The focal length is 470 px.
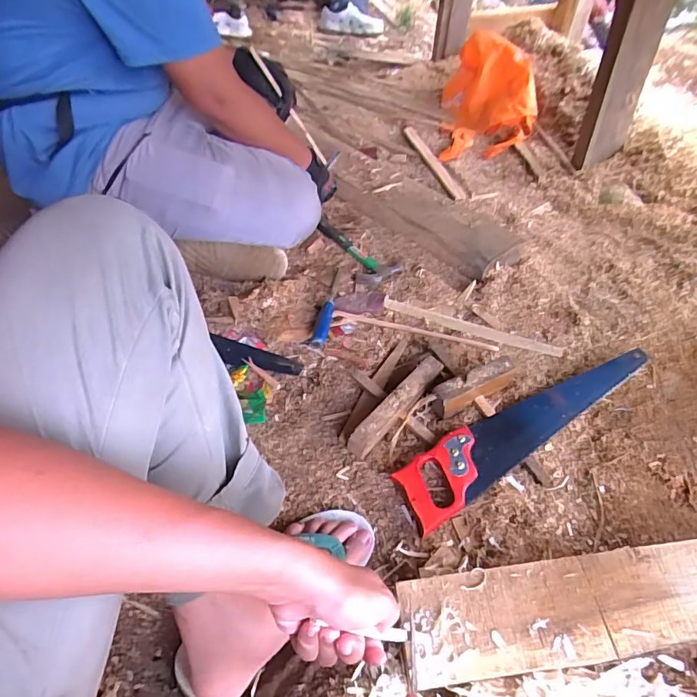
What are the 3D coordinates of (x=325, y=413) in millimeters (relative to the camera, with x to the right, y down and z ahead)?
(-37, 102, 732)

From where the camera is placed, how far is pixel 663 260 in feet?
2.934

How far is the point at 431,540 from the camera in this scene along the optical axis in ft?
1.960

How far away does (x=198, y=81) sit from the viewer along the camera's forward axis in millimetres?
772

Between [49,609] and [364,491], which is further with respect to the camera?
[364,491]

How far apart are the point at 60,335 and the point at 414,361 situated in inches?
21.16

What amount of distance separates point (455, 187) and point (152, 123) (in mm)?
678

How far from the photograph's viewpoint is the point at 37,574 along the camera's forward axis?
0.272 metres

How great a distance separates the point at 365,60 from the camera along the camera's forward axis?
5.183 feet

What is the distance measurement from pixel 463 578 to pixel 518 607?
6.1cm

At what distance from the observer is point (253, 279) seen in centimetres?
94.5

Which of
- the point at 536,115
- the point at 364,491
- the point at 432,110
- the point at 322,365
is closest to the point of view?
the point at 364,491

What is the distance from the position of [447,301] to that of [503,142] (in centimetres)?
62.2

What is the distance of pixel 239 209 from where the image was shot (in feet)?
2.629

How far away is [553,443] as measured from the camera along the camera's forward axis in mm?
667

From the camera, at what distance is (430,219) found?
0.973 metres

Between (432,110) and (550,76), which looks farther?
(432,110)

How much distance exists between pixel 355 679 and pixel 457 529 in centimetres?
20.8

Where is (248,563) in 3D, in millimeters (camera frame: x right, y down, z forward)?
(-71, 153, 331)

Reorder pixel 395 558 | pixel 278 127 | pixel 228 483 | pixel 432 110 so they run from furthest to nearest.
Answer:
pixel 432 110 > pixel 278 127 > pixel 395 558 > pixel 228 483

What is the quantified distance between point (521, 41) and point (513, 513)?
4.381 ft

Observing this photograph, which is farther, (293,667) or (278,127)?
(278,127)

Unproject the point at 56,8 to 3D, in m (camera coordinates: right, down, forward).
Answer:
(-0.441, -0.514, 0.705)
